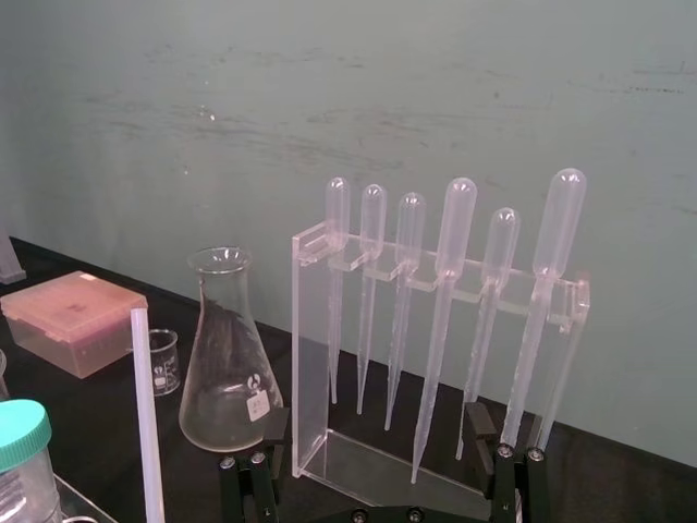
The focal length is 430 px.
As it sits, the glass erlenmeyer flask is 0.148 m tall.
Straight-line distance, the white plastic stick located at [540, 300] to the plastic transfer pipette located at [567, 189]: 0.058 m.
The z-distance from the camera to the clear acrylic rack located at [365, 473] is 0.318 m.
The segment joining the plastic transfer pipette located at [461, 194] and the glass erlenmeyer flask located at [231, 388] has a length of 0.226 m.
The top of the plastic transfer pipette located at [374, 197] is 0.218 m above the work surface.
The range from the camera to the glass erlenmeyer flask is 0.323 m.
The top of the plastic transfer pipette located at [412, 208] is 0.218 m above the work surface.
